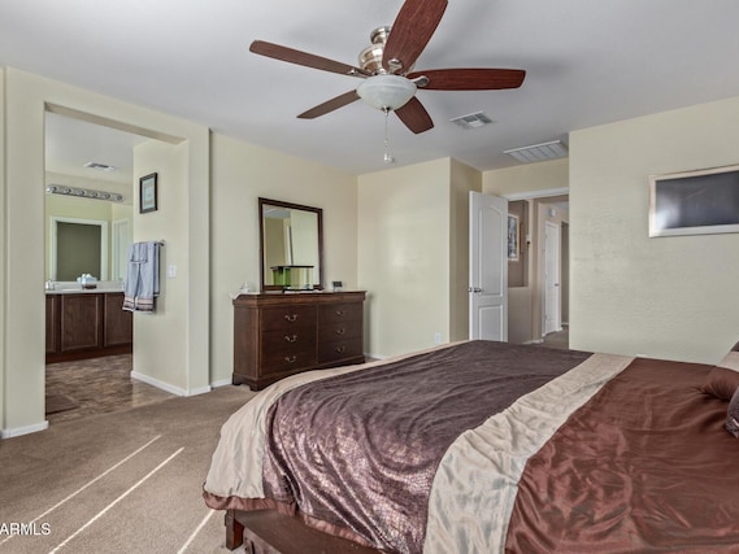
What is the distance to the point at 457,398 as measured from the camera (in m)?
1.43

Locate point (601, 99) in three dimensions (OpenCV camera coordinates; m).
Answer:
(1.71, -1.31, 3.11)

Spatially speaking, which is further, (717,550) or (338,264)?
(338,264)

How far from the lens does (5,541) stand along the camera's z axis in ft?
5.39

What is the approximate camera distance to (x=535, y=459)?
97 cm

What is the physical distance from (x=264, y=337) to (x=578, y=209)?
3017mm

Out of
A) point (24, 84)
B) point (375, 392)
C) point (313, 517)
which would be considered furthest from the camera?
point (24, 84)

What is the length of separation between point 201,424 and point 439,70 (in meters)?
2.64

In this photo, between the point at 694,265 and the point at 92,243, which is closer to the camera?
the point at 694,265

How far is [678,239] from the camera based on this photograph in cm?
329

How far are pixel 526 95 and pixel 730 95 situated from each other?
1.45m

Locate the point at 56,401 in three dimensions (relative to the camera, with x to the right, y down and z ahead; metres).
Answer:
(-2.53, 1.01, 3.47)

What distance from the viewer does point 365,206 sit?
5.44m

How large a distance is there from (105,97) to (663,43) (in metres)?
3.64

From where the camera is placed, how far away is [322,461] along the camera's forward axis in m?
1.23

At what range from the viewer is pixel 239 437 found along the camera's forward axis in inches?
57.1

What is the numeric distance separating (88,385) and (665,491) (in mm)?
4551

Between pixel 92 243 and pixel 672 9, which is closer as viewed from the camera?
pixel 672 9

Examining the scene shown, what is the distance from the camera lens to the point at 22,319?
2.79 m

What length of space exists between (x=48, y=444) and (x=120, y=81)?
236 cm

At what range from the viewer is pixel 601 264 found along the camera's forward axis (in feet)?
12.0

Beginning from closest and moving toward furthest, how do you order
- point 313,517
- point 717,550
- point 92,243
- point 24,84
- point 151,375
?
point 717,550, point 313,517, point 24,84, point 151,375, point 92,243

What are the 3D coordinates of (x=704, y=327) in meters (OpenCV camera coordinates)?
(2.53, 0.38, 3.19)
